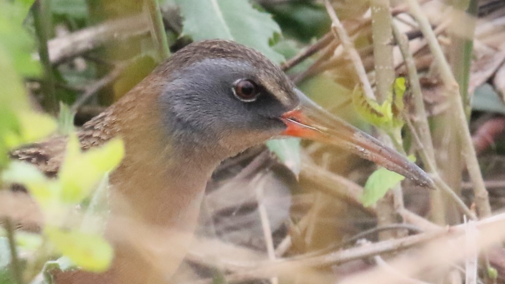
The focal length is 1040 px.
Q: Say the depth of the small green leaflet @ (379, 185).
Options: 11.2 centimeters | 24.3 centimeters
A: 24.3 centimeters
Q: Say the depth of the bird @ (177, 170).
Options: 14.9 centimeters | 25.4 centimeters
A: 25.4 centimeters
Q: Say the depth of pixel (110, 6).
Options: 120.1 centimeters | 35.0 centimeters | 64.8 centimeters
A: 35.0 centimeters
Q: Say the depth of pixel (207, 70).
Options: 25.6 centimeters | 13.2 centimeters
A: 25.6 centimeters
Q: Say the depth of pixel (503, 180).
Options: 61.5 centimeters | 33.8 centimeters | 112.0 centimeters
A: 33.8 centimeters
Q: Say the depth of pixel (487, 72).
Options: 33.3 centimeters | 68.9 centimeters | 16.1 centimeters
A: 33.3 centimeters
